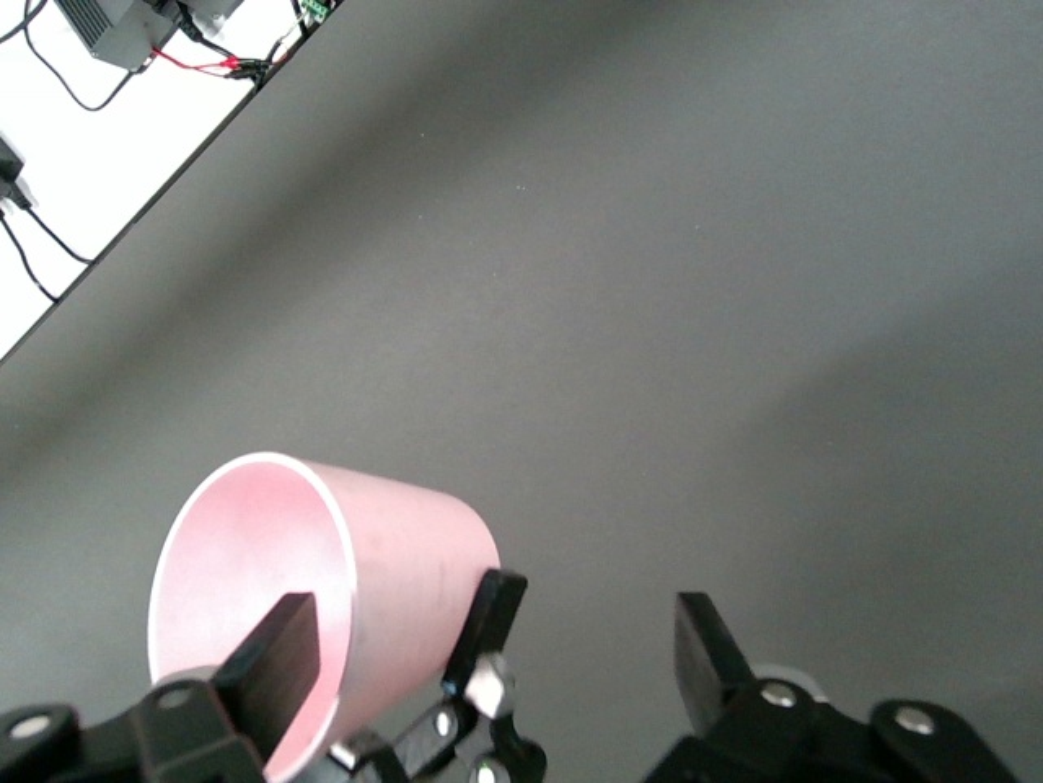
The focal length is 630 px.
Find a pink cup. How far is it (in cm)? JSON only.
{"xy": [393, 555], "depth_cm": 18.4}
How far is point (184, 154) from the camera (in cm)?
66.1
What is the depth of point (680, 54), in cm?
51.3
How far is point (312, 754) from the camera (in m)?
0.166
